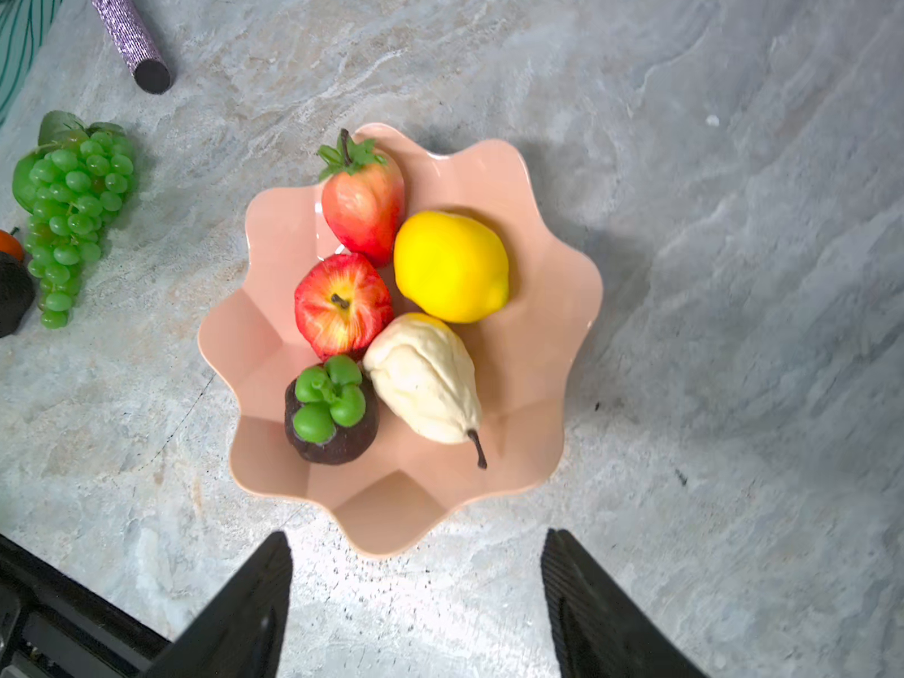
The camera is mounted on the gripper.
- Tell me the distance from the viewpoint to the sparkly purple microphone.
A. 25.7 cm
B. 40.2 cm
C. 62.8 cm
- B. 40.2 cm
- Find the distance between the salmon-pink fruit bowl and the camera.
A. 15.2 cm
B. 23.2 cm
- B. 23.2 cm
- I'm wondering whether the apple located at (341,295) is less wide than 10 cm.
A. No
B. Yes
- B. Yes
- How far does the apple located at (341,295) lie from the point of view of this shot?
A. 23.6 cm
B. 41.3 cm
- A. 23.6 cm
